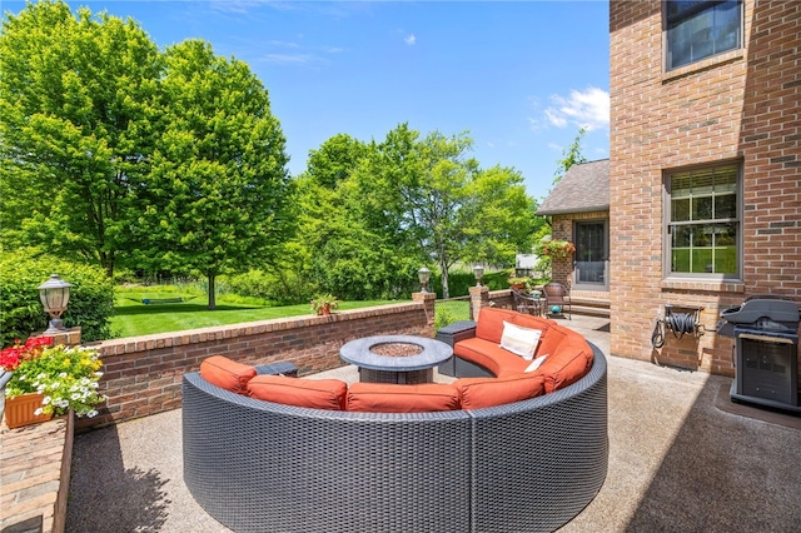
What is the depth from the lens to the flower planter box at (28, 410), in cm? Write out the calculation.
Opposite edges: (5, 423), (51, 413)
True size parallel to the image plane: about 38.6 cm
Size in the image = sqrt((51 - 5)^2 + (423 - 413)^2) = 47 px
Focal length: about 360 px
Depth = focal length * true size / size in the image = 360 * 38.6 / 47 = 295.7 cm
